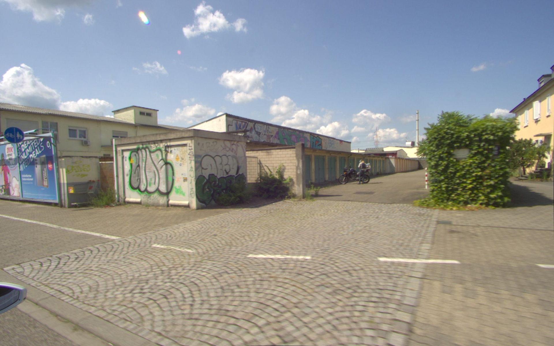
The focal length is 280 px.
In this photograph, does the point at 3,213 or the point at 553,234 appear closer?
the point at 553,234

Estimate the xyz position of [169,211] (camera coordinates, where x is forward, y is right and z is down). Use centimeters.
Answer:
(965, -368, 108)

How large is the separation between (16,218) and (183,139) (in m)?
5.93

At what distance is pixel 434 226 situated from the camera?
6703 mm

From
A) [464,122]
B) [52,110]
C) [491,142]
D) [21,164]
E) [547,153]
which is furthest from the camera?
[52,110]

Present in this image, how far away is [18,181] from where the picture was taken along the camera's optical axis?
46.4 feet

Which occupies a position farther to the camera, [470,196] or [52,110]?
[52,110]

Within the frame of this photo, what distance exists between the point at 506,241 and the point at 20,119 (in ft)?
122

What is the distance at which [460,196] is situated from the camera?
29.6 feet

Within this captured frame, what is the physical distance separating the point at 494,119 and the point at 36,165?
18.3 m

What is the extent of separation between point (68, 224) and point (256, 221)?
213 inches

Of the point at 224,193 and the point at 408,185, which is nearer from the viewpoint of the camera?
the point at 224,193

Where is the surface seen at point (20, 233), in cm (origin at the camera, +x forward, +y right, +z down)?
(703, -637, 132)

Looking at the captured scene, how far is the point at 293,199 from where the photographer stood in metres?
11.8

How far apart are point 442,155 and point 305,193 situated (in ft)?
17.0

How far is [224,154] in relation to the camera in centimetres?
1111

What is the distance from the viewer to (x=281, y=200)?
11762 mm

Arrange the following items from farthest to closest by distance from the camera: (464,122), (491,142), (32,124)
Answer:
(32,124) → (464,122) → (491,142)

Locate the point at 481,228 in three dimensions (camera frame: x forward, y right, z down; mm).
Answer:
(6277, 4530, 1079)

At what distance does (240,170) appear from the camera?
39.2 feet

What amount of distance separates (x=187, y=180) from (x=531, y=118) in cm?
2919

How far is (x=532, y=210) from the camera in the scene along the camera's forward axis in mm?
8147

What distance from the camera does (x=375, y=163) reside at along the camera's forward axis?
1513 inches
